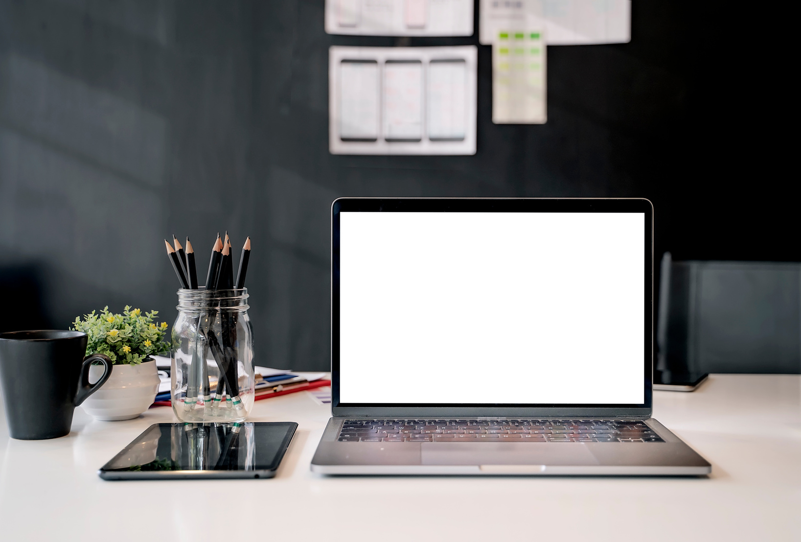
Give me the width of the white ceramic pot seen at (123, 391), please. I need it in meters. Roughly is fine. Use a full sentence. For the white ceramic pot seen at (123, 391), the width is 0.08 meters.
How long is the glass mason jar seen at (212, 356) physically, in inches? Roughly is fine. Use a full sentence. From one end to the other, the glass mason jar seen at (212, 356) is roughly 5 inches.
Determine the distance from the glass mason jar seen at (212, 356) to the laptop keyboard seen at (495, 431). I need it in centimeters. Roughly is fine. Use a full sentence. The real-world distance between the glass mason jar seen at (212, 356) and the laptop keyboard seen at (495, 431) is approximately 27 centimeters.
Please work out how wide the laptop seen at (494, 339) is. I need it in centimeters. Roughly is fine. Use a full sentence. Side to side, the width of the laptop seen at (494, 339) is about 30 centimeters.
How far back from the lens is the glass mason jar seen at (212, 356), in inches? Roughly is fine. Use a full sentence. Measured from the camera, the glass mason jar seen at (212, 356) is 28 inches away.
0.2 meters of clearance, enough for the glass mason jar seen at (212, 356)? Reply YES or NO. YES
